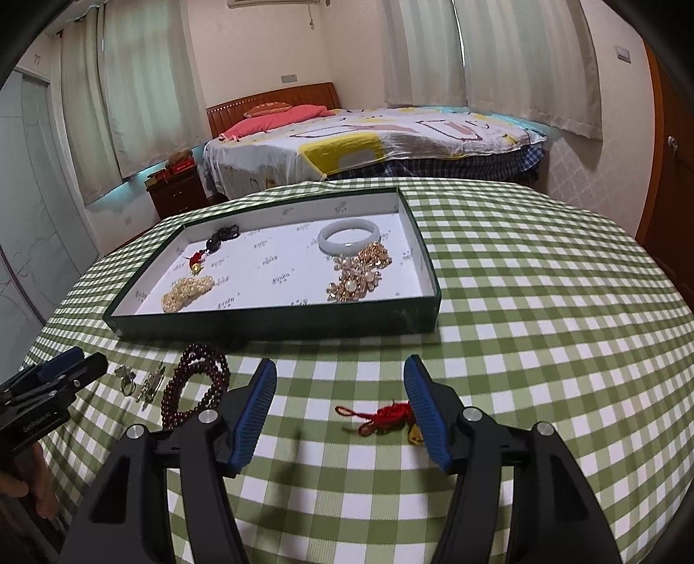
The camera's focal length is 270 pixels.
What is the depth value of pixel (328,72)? Approximately 83.9 inches.
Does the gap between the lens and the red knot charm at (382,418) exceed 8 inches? no
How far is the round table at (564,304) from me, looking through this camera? Estimated at 6.8 inches.
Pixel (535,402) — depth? Looks like 4.8 inches.
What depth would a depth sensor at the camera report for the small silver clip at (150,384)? Approximately 6.6 inches.
